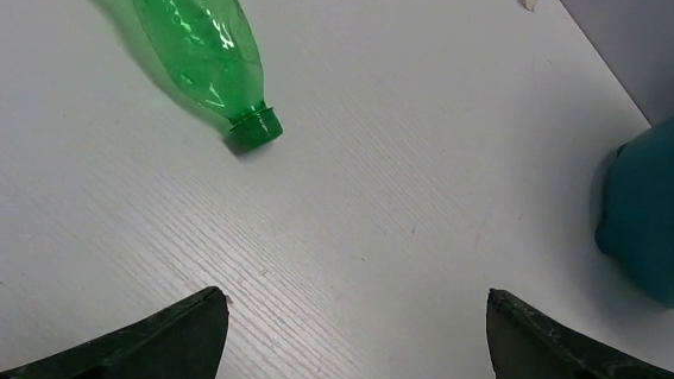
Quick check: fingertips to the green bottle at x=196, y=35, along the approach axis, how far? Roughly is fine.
About 20 centimeters.
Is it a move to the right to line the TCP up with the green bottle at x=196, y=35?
no
